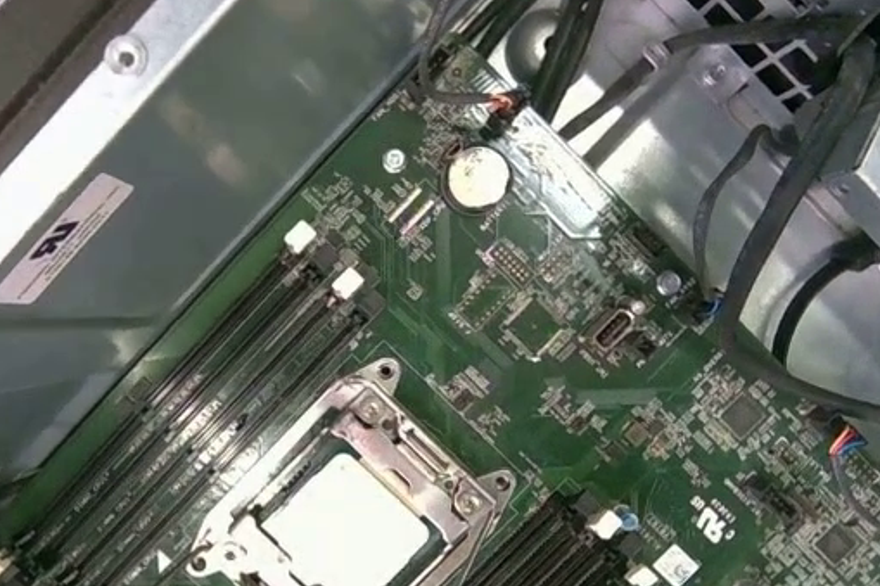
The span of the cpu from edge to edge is 1.7 inches.
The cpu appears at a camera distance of 9.2 inches.
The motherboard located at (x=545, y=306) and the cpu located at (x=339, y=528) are 4.1 inches apart.
